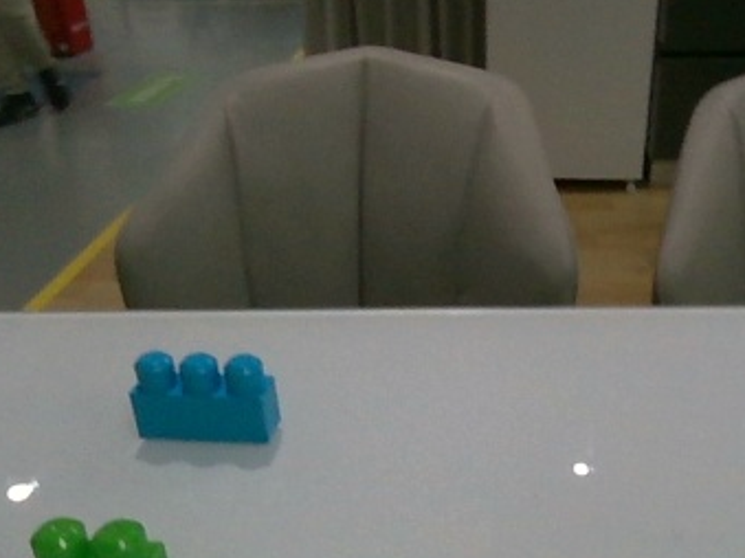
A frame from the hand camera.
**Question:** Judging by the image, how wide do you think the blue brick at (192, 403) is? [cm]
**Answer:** 6.2

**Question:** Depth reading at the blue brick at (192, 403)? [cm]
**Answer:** 60.4

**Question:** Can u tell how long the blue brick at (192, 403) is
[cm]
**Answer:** 10.0

